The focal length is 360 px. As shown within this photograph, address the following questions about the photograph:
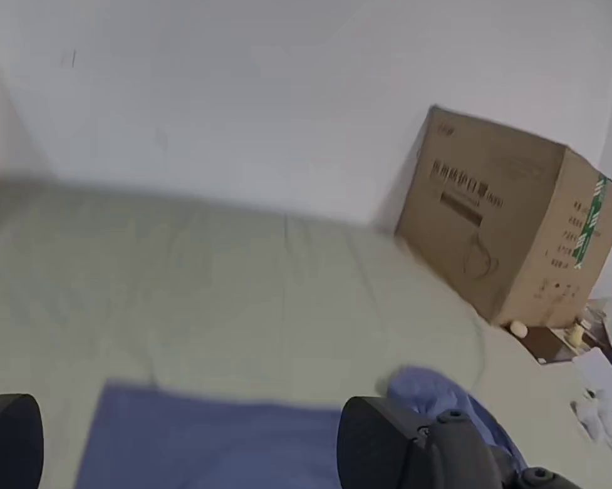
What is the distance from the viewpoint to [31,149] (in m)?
0.87

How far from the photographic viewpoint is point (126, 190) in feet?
3.30

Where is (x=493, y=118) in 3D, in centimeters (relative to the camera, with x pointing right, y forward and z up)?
(81.6, 134.4, 50.0)

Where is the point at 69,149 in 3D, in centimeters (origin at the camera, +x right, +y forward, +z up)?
(-72.8, 92.1, 31.2)

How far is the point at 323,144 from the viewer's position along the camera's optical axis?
1188 mm

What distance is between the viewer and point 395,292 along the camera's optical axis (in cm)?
90.0

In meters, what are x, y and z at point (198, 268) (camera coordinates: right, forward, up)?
(-0.220, 0.711, -0.051)

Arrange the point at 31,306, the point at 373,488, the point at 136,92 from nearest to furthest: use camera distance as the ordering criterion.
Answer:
the point at 373,488 < the point at 31,306 < the point at 136,92

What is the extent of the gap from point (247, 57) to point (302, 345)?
2.791 ft

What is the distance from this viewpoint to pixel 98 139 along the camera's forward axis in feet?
3.10

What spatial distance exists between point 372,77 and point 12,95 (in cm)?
118.8

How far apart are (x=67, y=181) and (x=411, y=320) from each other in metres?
1.06

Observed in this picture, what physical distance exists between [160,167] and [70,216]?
378 mm

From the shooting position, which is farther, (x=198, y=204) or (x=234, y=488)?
(x=198, y=204)

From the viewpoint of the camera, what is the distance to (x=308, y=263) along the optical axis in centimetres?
89.4

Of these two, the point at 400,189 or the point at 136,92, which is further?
the point at 400,189

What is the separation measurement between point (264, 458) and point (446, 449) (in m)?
0.38

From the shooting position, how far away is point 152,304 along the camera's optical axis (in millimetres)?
559

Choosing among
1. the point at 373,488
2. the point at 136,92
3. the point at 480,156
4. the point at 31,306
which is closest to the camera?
the point at 373,488

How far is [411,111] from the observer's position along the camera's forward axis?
1.23m

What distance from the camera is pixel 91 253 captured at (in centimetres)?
62.8

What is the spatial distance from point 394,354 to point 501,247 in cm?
49.8

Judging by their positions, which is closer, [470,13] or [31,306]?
[31,306]
